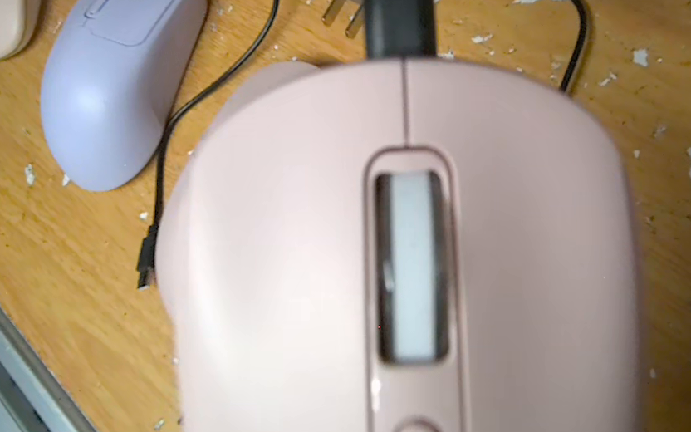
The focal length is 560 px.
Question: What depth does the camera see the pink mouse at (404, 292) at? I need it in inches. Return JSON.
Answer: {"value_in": 2.5}

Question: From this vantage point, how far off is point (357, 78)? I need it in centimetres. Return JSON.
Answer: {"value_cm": 6.5}

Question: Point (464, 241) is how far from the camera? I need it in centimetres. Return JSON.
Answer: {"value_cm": 6.2}

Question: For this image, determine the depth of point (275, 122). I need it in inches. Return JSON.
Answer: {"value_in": 2.6}

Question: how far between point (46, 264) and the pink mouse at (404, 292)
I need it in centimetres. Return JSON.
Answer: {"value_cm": 26.5}

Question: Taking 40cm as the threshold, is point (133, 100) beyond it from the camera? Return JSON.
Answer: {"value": false}

